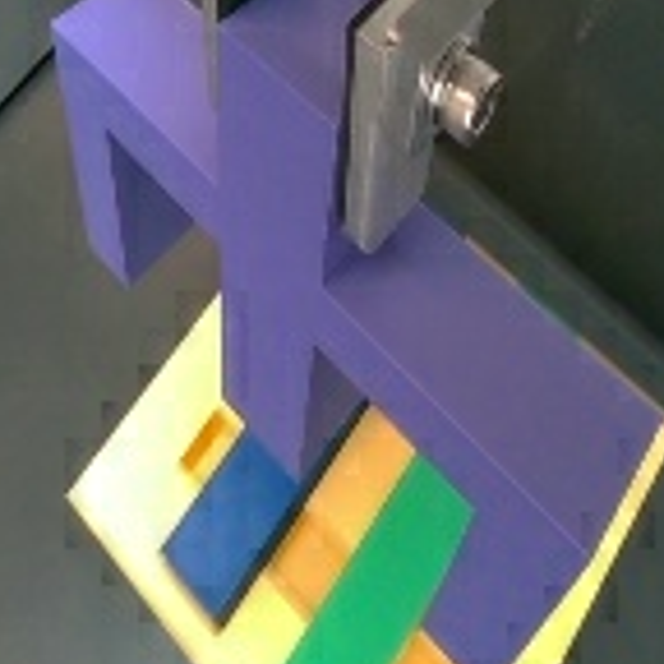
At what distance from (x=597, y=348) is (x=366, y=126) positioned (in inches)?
15.29

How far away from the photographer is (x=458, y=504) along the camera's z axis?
35.3 centimetres

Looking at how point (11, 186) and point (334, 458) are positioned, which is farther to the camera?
point (11, 186)

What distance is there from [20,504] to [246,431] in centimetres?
16.5

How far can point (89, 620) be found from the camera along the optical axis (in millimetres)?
408

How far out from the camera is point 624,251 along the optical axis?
1.469ft

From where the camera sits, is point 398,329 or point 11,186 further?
point 11,186

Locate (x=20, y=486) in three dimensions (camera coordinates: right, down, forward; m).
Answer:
(-0.191, 0.071, 0.429)

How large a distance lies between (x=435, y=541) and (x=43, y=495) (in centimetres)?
23.8

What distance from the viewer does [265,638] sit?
14.03 inches

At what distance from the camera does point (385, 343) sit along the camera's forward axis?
0.462ft

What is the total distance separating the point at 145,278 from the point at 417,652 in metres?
0.24

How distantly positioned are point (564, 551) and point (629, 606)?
1.082 feet

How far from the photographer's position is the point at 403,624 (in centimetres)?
33.4

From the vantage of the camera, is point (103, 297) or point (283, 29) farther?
point (103, 297)

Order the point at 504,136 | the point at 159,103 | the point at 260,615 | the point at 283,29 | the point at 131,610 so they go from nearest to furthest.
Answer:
the point at 283,29
the point at 159,103
the point at 260,615
the point at 131,610
the point at 504,136

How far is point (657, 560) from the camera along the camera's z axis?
42.8cm

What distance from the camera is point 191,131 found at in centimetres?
15.9

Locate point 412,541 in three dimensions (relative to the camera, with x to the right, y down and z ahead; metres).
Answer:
(0.037, 0.074, 0.347)

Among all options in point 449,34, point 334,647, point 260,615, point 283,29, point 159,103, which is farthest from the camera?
point 260,615

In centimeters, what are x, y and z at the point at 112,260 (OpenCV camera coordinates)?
(-6.7, -1.6, 21.5)

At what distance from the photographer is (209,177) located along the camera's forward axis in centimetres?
15.4

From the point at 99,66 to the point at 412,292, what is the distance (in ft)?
0.28
